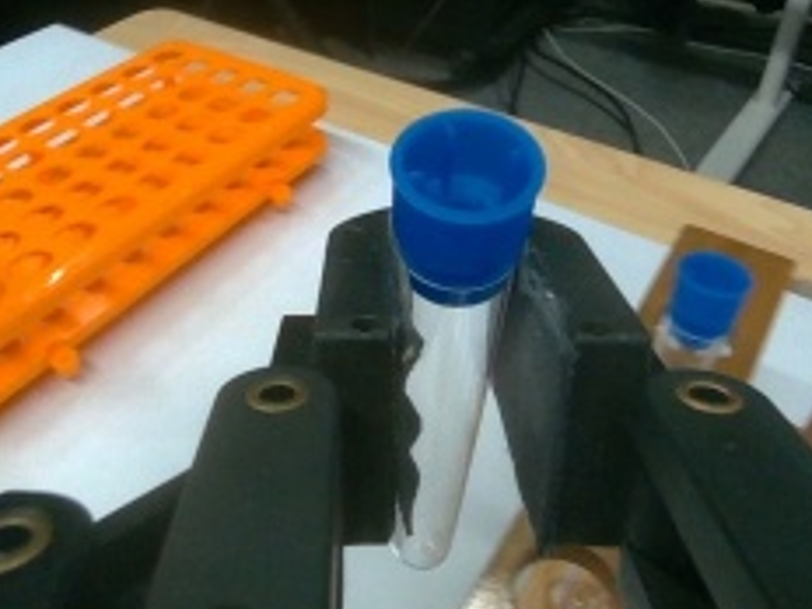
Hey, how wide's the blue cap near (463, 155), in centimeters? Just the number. 1.2
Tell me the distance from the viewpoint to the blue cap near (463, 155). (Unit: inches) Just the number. 2.8
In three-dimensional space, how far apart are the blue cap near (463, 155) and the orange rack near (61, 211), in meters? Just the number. 0.297
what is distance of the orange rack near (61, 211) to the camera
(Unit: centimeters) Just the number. 33.1
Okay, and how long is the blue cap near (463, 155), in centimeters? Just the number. 1.8
